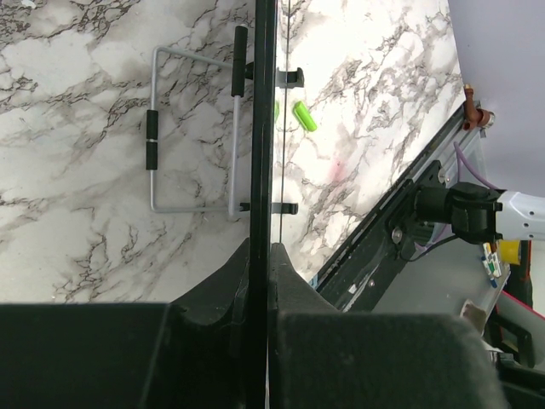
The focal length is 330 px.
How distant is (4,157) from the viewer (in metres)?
0.245

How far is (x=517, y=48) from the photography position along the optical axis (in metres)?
0.624

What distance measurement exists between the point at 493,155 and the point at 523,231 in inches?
15.44

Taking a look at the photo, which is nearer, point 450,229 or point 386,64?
point 386,64

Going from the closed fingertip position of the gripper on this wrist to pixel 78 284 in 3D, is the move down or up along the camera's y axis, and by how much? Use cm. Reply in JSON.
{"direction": "down", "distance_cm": 4.7}

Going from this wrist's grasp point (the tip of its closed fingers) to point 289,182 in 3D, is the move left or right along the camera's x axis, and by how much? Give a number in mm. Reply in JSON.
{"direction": "right", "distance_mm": 26}

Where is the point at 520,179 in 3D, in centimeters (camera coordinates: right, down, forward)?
(57.5, -6.8, 77.0)

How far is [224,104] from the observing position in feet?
1.159

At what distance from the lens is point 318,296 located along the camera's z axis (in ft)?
0.277

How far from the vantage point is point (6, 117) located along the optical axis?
243 mm

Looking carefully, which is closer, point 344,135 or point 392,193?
point 344,135

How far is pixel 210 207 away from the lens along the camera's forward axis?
356 mm

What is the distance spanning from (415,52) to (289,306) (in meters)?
0.617

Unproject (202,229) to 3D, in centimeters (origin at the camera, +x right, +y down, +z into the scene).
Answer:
(-7.7, 2.2, 35.3)

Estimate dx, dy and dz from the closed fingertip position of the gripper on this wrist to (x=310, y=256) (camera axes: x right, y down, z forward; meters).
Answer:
(0.056, 0.048, 0.313)

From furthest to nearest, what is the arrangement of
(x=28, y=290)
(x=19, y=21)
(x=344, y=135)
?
(x=344, y=135), (x=28, y=290), (x=19, y=21)

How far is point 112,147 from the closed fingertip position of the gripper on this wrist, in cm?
20.8

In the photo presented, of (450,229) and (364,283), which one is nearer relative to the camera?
(364,283)

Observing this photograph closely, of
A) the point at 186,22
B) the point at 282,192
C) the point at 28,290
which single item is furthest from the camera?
the point at 282,192

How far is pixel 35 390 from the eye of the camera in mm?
30

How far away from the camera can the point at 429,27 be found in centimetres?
58.7

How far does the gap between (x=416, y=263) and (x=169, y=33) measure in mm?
572

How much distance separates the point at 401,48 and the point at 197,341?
60.9 centimetres

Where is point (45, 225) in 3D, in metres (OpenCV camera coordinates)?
(-0.185, 0.014, 0.266)

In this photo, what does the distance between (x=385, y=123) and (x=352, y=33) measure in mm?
147

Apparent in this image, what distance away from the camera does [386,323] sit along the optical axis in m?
0.034

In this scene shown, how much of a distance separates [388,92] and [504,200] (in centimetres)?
23.7
